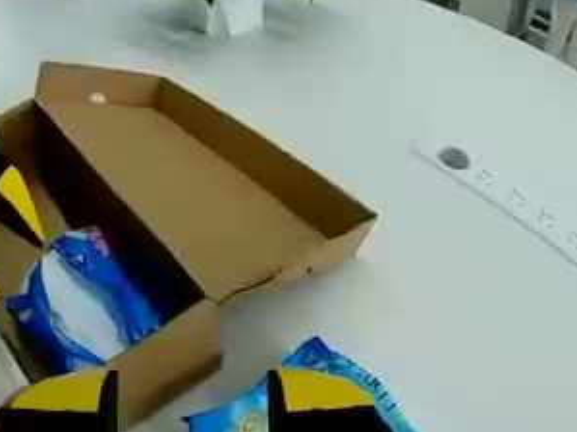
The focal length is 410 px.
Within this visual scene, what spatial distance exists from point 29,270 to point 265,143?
0.236 m

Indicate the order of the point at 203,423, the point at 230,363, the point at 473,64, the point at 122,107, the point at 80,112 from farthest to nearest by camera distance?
the point at 473,64 > the point at 122,107 > the point at 80,112 > the point at 230,363 > the point at 203,423

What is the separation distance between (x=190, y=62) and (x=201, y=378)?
0.483 metres

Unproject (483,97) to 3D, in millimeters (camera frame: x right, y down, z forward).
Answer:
(303, -168, 548)

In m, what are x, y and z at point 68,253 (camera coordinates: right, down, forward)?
(-0.152, 0.028, 0.254)

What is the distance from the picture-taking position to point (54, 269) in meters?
0.241

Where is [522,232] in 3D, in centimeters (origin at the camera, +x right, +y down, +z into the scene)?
(24.0, 1.9, 36.5)

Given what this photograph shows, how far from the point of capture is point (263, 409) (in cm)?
21.1

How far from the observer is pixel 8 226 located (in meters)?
0.195

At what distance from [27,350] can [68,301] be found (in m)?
0.072

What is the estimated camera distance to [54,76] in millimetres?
335

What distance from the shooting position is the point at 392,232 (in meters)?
0.357

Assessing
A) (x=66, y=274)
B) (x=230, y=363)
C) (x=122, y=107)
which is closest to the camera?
(x=66, y=274)

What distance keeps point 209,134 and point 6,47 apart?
0.646 meters

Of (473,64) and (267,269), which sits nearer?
(267,269)

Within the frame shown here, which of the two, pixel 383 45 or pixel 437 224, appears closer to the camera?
pixel 437 224

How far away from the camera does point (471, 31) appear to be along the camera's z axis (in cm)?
75.2

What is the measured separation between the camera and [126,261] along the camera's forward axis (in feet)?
0.884

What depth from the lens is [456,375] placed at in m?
0.265

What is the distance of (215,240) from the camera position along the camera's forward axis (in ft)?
0.849

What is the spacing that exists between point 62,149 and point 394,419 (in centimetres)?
32.1

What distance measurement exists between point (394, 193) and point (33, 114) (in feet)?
1.193
